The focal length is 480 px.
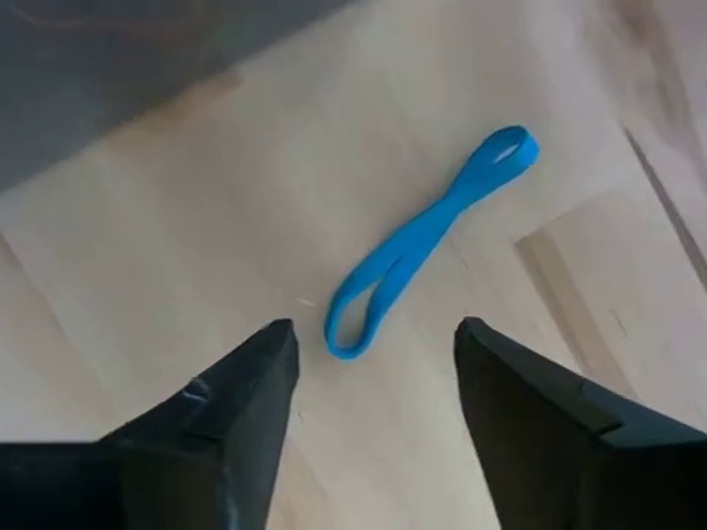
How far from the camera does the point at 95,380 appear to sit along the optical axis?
0.147 metres

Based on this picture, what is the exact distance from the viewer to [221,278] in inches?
5.65

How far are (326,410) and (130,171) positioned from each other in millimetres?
93

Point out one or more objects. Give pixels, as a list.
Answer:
- loose blue rubber band (421, 251)

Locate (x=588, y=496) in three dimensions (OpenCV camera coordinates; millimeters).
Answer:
(30, 30, 62)

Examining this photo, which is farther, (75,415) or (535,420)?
(75,415)

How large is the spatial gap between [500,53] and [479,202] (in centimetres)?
4.2

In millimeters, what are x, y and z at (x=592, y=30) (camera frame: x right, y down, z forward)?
(68, -66, 136)

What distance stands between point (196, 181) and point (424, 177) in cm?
6.7

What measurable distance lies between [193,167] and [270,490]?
94 millimetres

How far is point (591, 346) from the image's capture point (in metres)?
0.146

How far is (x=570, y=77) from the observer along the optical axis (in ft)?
0.452

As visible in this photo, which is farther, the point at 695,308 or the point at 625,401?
the point at 695,308

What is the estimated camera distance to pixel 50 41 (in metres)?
0.134

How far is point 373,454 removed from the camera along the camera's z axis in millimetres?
150

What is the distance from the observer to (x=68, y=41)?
0.134 meters

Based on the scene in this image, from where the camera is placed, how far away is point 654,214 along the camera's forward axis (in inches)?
5.59
